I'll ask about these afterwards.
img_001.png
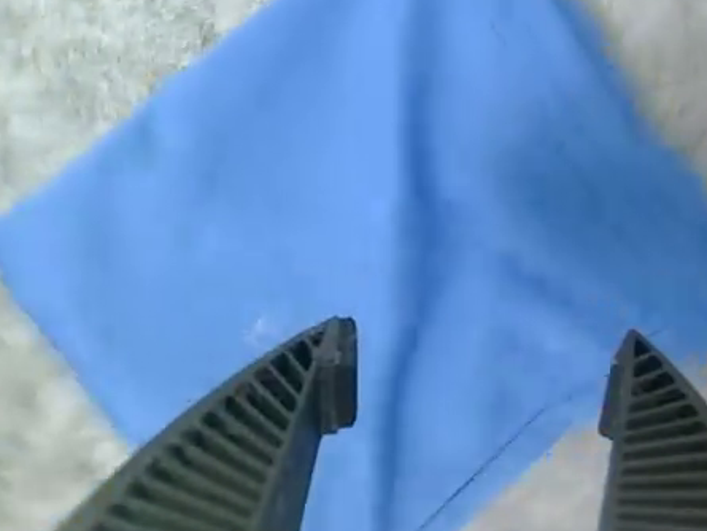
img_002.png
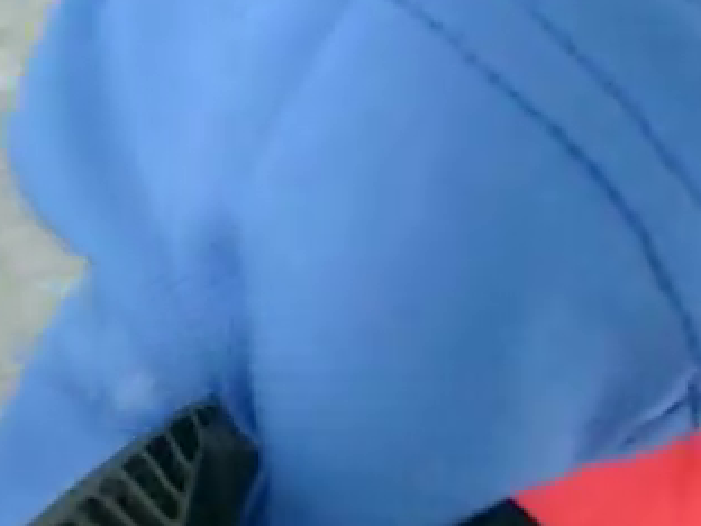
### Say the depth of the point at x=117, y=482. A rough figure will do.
110 mm

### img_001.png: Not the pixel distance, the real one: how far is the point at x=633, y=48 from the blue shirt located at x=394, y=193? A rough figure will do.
81 mm

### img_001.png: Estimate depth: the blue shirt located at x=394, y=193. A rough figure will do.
210 mm

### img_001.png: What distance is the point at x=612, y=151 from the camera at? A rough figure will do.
202 mm

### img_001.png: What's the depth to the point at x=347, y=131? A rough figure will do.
211 mm

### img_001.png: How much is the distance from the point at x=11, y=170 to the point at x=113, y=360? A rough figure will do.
65 mm

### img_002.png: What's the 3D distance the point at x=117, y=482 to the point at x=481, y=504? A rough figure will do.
39 mm

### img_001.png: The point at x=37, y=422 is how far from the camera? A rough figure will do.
229 mm

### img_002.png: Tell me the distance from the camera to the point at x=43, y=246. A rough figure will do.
261 mm

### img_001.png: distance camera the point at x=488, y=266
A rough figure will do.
208 mm

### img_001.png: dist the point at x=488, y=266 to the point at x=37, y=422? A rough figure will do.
144 mm

